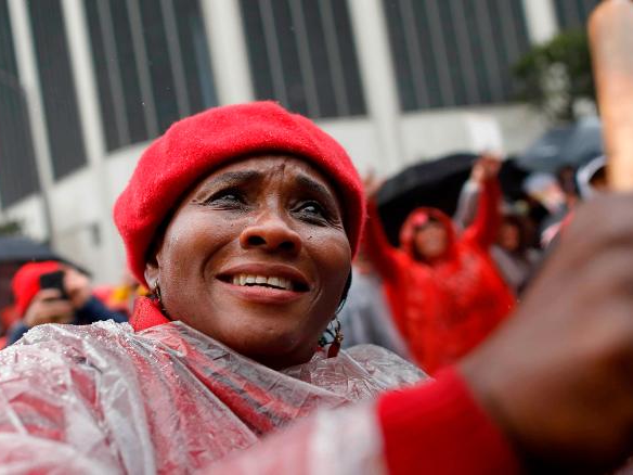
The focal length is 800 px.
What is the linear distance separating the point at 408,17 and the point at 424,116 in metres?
2.77

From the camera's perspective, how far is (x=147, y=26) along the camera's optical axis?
1706cm

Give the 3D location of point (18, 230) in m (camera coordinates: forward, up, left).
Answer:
(21.73, 0.19, 8.21)

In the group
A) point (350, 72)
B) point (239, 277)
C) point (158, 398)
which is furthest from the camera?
point (350, 72)

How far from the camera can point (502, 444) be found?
0.58 meters

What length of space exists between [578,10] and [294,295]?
24874mm

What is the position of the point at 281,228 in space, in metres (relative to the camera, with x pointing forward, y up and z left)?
(1.44, 0.02, 0.06)

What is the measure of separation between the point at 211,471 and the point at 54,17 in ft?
52.1

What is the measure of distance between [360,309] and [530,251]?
8.33 ft

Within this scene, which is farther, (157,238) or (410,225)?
(410,225)

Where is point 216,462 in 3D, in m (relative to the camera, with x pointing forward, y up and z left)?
(1.08, -0.30, 0.14)

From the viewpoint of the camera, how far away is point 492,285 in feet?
15.4

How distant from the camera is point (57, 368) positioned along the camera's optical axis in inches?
41.3

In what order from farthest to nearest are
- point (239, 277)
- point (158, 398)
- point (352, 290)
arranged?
point (352, 290) > point (239, 277) > point (158, 398)

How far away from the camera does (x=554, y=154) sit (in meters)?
9.44

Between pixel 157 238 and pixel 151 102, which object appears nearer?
pixel 157 238

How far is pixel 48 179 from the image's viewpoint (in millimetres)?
19025

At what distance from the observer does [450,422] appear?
0.60m

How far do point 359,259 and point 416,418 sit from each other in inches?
160

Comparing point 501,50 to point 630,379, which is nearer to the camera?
point 630,379

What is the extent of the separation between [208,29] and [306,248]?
18.9 meters

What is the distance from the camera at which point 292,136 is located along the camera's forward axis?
156cm

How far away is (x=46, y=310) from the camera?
11.5ft
